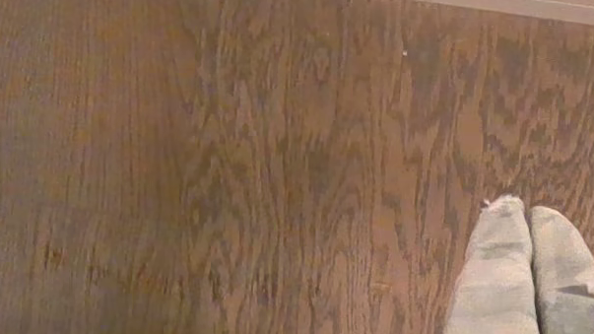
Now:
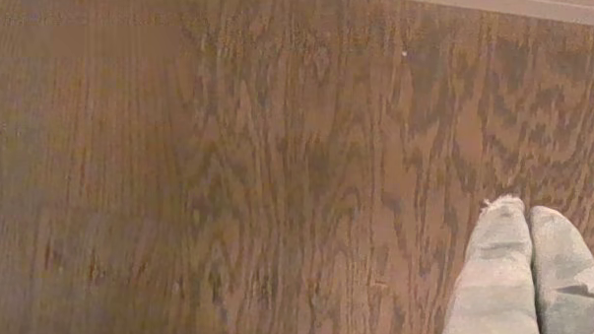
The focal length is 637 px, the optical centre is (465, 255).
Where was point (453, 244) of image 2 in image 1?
[454, 244]
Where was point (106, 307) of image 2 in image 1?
[106, 307]
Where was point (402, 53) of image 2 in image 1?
[402, 53]
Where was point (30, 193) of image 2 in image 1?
[29, 193]
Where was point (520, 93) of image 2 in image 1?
[521, 92]
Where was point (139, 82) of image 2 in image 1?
[139, 81]
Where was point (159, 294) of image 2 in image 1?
[159, 294]
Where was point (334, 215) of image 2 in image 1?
[334, 215]
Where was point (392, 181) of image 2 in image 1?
[392, 181]
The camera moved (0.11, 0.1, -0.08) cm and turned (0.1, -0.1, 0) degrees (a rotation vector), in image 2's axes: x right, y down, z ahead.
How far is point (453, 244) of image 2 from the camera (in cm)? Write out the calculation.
Same point in image 1: (454, 244)
Lens distortion: small
Corrected for the turn = (454, 244) rotated by (-0.1, 0.1, 0) degrees = (455, 245)
Parallax in x = 455 - 453 = 2 px, too small to triangulate
Depth by eye ~ 55.1 cm
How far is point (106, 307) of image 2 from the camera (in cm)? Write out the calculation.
Same point in image 1: (106, 307)
Lens distortion: small
Corrected for the turn = (106, 307) rotated by (-0.1, 0.1, 0) degrees = (107, 308)
Parallax in x = 107 - 106 = 1 px, too small to triangulate
Depth by eye ~ 55.0 cm
